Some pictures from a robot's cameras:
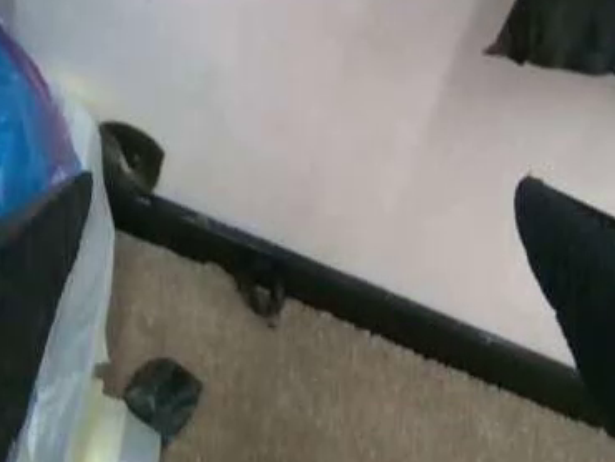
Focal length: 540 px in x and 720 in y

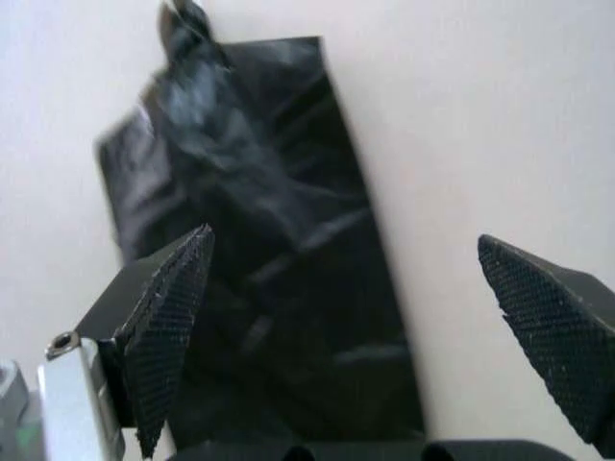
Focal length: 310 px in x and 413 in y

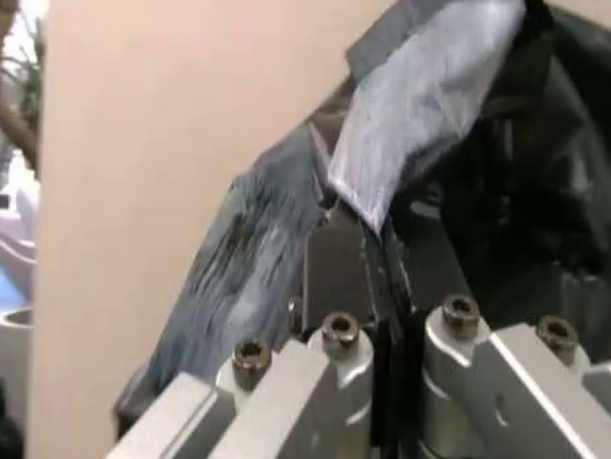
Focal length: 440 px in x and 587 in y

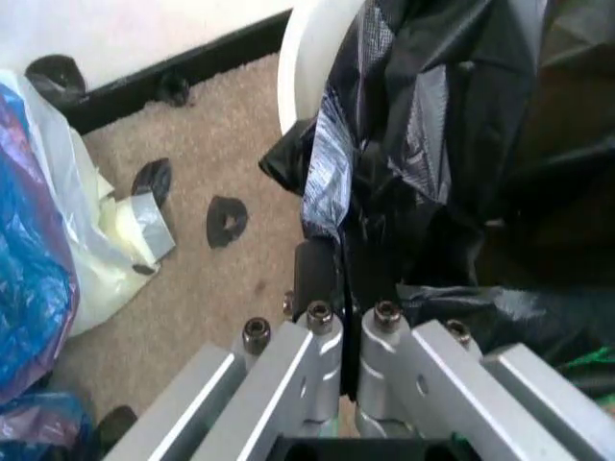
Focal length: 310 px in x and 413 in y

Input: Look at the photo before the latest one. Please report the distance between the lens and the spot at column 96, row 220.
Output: 0.522 m
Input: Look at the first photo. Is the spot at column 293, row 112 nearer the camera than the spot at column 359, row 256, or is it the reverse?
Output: the spot at column 293, row 112
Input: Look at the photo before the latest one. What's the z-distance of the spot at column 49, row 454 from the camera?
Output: 0.558 m
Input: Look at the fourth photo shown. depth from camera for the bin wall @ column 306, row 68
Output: 0.236 m
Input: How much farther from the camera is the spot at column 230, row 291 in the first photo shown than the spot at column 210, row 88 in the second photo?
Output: 0.196 m
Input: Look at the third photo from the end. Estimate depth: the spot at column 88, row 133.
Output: 0.470 m
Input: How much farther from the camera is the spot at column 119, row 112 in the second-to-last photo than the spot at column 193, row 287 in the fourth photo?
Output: 0.069 m
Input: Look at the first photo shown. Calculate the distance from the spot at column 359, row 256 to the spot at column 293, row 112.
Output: 0.142 m
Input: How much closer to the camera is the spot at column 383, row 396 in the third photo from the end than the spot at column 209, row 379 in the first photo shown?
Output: 0.148 m
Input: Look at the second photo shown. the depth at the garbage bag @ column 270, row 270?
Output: 0.378 m
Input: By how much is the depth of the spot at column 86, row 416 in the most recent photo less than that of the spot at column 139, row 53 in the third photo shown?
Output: 0.111 m
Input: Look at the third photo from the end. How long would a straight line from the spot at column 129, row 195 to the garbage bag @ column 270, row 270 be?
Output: 0.195 m
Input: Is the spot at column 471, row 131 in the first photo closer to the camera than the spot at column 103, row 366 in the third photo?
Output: yes
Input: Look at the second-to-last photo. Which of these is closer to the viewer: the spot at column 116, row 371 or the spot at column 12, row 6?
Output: the spot at column 116, row 371
